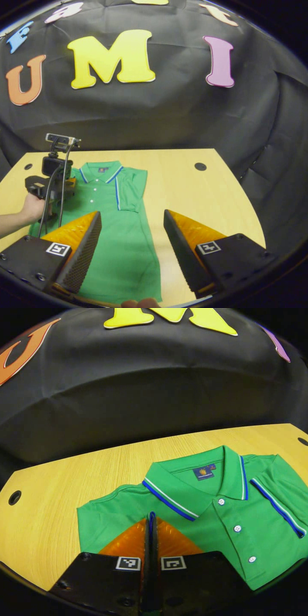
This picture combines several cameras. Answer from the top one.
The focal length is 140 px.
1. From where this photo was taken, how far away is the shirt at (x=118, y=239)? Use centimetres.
28.8 centimetres
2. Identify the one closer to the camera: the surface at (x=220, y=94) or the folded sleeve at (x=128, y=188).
The folded sleeve at (x=128, y=188)
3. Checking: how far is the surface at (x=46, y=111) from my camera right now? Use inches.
18.4 inches
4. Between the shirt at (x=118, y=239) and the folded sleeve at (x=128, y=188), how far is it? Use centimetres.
20.4 centimetres
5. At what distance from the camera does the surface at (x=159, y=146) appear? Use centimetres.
68.6 centimetres
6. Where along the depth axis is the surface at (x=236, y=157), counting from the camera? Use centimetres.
77.1 centimetres
